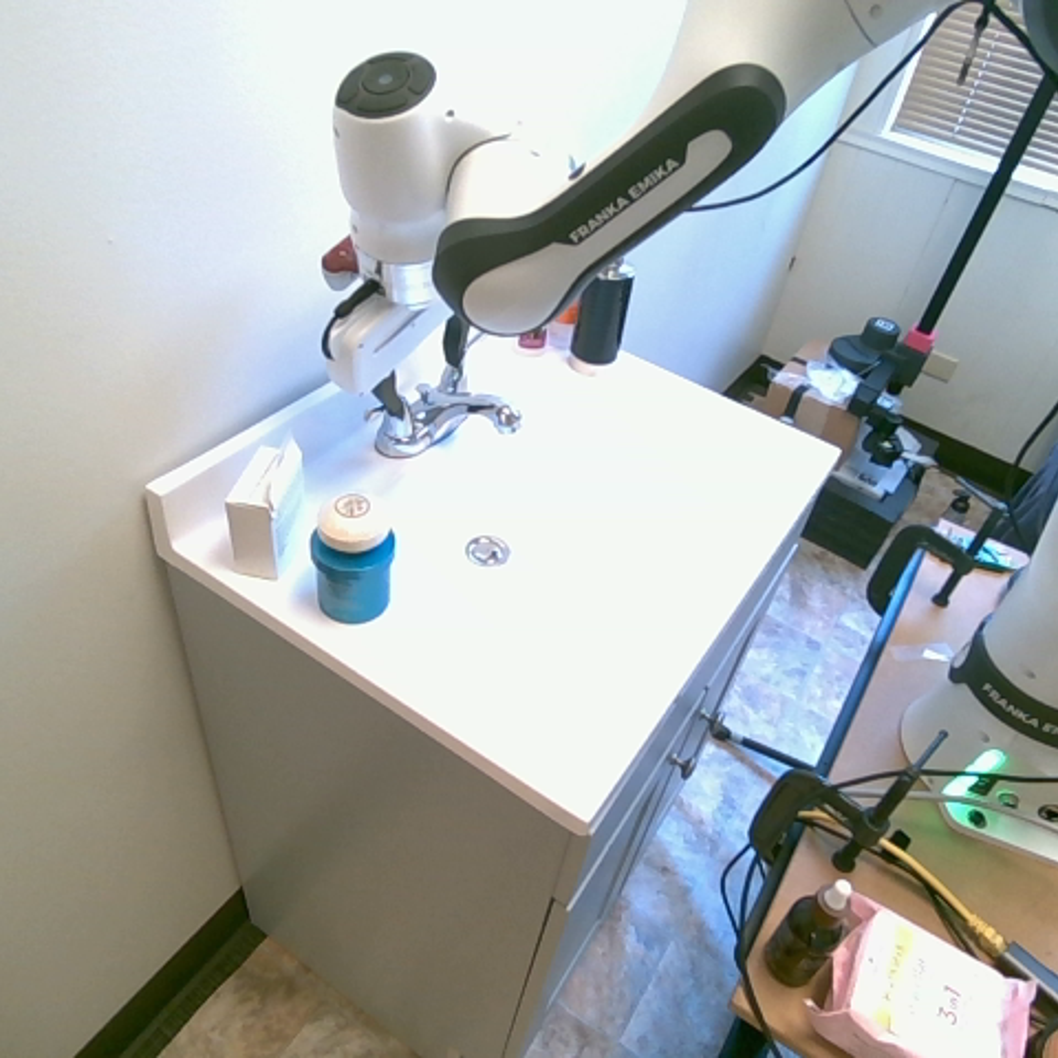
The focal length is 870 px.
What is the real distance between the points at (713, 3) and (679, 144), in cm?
7.6
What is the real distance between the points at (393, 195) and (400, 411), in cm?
27.3
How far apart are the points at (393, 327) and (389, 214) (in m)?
0.13
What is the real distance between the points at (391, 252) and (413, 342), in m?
0.12
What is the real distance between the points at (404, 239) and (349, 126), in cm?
9.3
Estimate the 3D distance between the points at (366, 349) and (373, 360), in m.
0.02
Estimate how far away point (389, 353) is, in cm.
76.5
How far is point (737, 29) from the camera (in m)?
0.48
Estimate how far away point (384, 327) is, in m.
0.73
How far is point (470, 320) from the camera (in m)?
0.61
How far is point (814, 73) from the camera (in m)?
0.51
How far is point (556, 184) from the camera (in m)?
0.61
